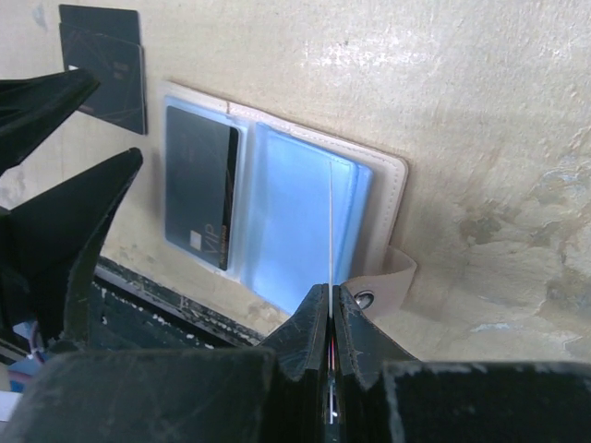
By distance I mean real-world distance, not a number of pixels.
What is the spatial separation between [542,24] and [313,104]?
96mm

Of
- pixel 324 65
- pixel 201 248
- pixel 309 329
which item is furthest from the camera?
pixel 201 248

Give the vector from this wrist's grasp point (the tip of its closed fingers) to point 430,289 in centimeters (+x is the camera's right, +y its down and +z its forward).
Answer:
(4.7, 0.2, 2.7)

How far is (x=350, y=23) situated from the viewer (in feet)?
0.536

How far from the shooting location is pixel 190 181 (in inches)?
9.37

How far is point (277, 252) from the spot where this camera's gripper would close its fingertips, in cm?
7.3

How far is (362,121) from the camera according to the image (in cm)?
17.2

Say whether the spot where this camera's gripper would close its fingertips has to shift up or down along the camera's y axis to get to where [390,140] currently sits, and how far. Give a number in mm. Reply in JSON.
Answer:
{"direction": "up", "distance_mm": 62}

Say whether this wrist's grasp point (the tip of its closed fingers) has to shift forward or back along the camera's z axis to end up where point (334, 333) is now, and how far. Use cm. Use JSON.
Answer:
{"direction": "back", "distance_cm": 5.2}

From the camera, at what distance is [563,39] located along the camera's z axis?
0.395 ft

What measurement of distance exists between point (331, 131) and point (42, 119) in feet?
0.424

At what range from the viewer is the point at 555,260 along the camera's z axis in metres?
0.139

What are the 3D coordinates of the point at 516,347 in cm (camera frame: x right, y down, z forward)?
(9.2, 5.3, 15.7)

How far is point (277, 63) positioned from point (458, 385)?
18.4 cm

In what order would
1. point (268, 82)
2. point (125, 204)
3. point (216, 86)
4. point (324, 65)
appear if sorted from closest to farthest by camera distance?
1. point (324, 65)
2. point (268, 82)
3. point (216, 86)
4. point (125, 204)

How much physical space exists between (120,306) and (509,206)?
1.047 ft

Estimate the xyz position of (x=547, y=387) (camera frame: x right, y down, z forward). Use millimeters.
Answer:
(20, 13, 30)

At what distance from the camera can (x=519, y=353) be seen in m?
0.157

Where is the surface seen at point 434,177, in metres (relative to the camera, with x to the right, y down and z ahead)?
(0.057, -0.018, 0.159)

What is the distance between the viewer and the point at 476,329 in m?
0.166

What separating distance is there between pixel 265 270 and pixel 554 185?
0.147 m

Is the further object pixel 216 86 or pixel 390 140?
pixel 216 86

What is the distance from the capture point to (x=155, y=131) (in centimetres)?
26.2

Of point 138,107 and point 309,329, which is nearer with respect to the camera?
point 309,329

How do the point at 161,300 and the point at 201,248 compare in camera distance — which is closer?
the point at 201,248

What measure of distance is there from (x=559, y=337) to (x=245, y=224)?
158 millimetres

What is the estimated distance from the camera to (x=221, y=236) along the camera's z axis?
0.236m
